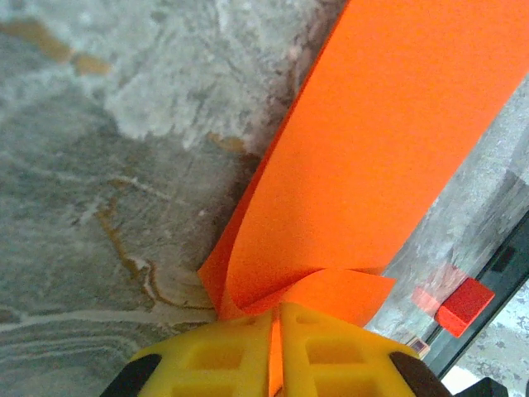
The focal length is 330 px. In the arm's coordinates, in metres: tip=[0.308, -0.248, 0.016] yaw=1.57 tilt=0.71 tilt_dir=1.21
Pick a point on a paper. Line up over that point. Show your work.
Paper: pixel (388, 149)
Spot straight below the gripper: (267, 315)
Offset right in the image ≈ 0.040 m
Offset up in the image ≈ 0.041 m
Image right, in the arm's axes = (cos(yaw), sin(yaw)) = (cos(1.57), sin(1.57)) = (0.001, 1.000)
Image up, in the arm's axes = (-sin(yaw), cos(yaw)) = (-1.000, 0.001)
Move = offset right * image right + offset up * image up = 0.040 * (0.001, 1.000) + 0.041 * (-1.000, 0.001) = (-0.041, 0.040) m
New position = tip + move = (0.308, -0.248) + (-0.041, 0.040) = (0.267, -0.208) m
Distance to move = sqrt((-0.041)^2 + 0.040^2) = 0.057 m
Already lined up (within 0.02 m)? 0.057 >= 0.02, so no
